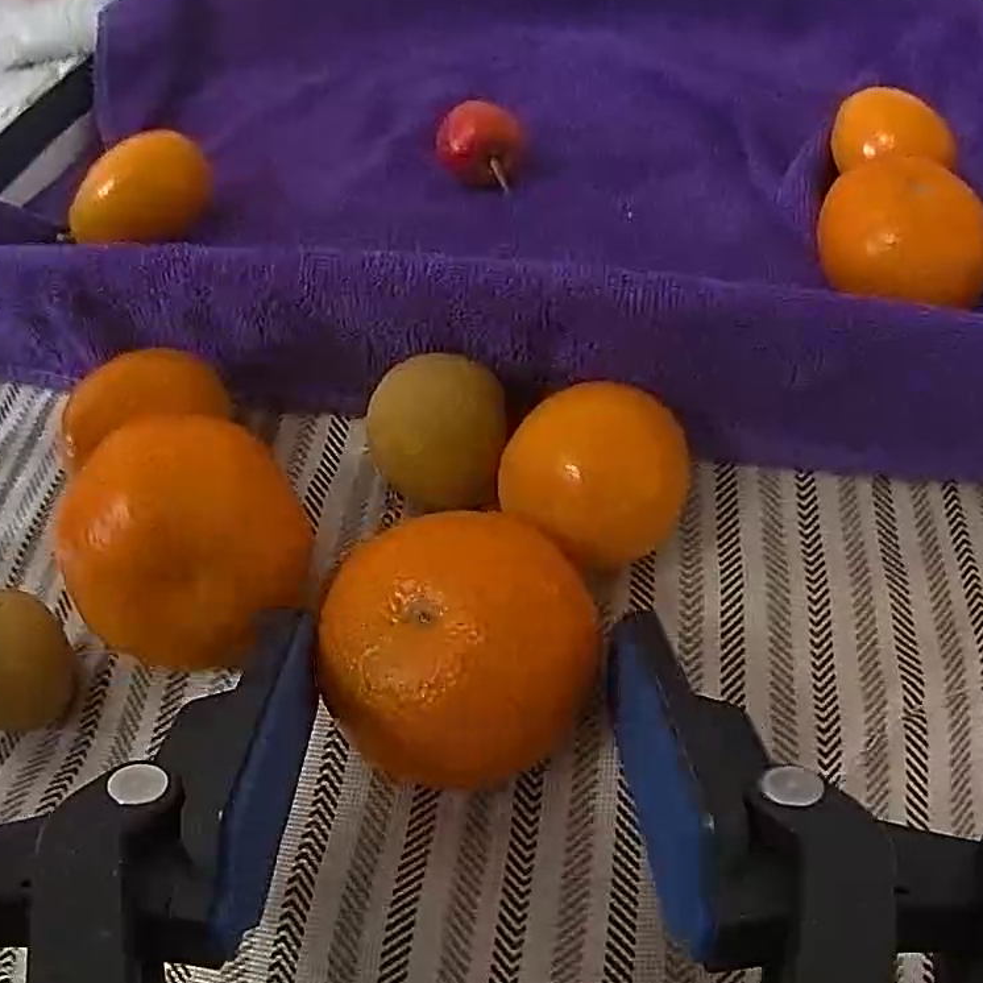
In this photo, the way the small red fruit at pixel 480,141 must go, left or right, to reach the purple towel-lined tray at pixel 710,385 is right.
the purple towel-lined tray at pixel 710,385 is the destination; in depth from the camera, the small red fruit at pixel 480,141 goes closer
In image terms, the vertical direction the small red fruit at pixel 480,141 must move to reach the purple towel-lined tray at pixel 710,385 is down.
